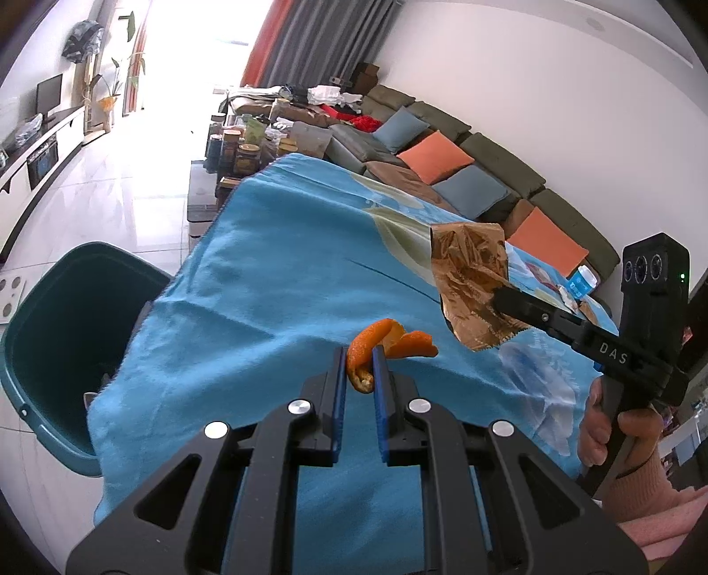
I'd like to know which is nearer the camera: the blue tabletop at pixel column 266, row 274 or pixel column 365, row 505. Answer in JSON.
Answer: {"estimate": "pixel column 365, row 505"}
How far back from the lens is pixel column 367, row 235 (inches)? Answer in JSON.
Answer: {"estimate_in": 9.8}
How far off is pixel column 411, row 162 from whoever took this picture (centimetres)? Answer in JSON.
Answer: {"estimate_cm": 179.1}
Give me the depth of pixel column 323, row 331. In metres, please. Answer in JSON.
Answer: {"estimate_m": 0.152}
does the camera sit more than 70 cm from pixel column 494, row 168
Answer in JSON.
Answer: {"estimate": true}
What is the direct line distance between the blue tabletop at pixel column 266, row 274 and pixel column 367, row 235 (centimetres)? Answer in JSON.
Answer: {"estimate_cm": 11.1}
